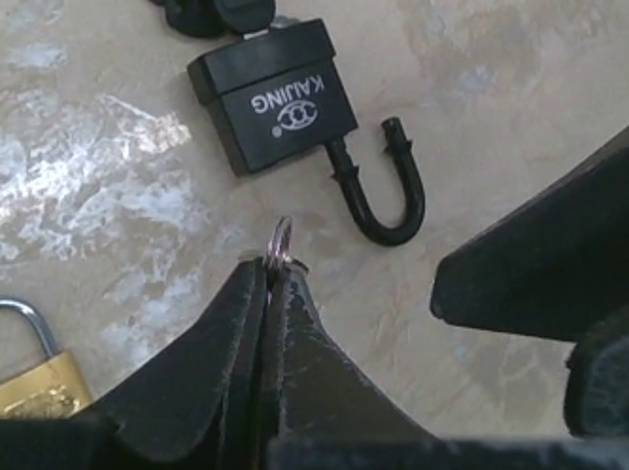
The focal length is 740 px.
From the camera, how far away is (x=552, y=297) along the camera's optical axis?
0.162 metres

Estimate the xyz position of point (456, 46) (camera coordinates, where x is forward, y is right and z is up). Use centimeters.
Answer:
(34.9, 6.8, 9.1)

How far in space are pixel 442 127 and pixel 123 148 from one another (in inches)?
5.82

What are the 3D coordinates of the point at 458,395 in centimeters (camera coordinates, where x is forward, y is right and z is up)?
(32.8, 6.2, -6.9)

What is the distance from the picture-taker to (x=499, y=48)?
1.183 ft

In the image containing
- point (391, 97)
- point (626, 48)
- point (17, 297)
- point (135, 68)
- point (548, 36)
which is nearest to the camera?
point (17, 297)

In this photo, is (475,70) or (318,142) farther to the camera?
(475,70)

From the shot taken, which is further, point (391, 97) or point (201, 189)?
point (391, 97)

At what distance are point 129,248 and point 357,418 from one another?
0.676 ft

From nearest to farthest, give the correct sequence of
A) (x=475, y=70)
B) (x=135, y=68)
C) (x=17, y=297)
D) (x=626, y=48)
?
(x=17, y=297) < (x=135, y=68) < (x=475, y=70) < (x=626, y=48)

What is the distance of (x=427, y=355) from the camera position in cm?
32.3

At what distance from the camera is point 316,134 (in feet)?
0.926

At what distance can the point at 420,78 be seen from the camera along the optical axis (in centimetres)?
33.8

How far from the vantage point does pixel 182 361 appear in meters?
0.098

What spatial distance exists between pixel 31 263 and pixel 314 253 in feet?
0.359

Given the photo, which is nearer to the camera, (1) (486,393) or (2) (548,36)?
(1) (486,393)

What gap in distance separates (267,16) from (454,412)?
0.609 feet

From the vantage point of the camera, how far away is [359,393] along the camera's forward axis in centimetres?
8.8

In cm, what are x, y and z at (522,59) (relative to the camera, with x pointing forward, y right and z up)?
(36.6, 10.5, 8.9)

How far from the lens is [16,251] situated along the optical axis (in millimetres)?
255

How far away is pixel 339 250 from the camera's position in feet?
1.016

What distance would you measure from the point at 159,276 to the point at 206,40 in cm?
9.6

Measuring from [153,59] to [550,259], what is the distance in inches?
7.18
